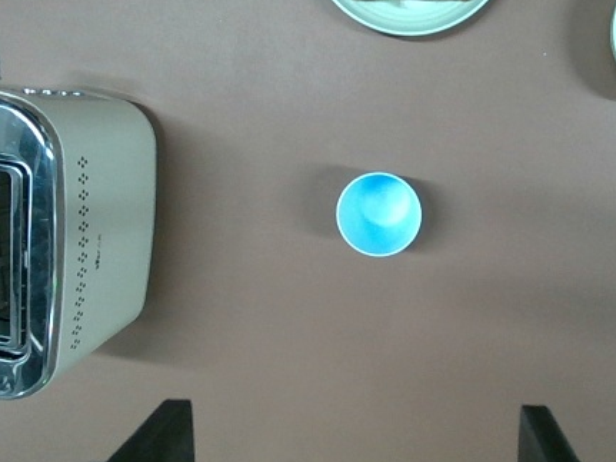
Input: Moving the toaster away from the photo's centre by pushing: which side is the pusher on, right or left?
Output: right
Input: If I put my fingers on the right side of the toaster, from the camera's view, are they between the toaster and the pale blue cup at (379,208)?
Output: yes
